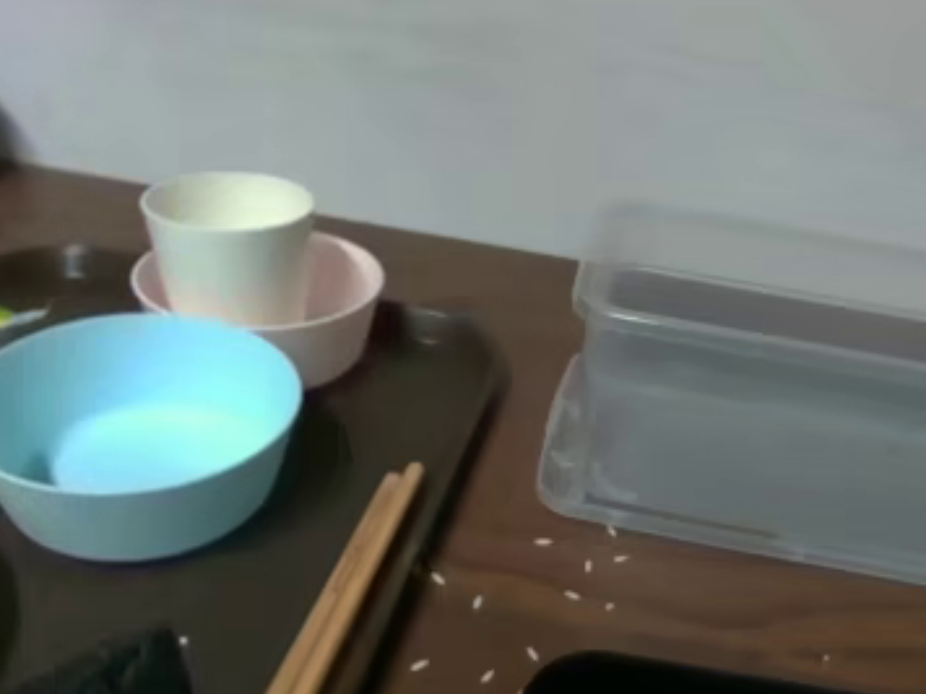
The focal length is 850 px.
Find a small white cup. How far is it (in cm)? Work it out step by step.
Location: (217, 248)
Endpoints: (154, 248), (305, 248)
Apparent span = 305 - 154 = 151 px
Actual span ~ 6.4 cm
Distance = focal length * actual span / apparent span = 850 * 6.4 / 151 = 36.0 cm
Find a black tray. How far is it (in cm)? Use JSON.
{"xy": [401, 411], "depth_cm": 41.9}
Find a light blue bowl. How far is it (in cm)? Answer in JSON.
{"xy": [123, 417], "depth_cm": 35.9}
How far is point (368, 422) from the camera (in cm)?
40.9
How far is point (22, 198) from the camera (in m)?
0.58
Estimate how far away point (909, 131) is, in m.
0.55
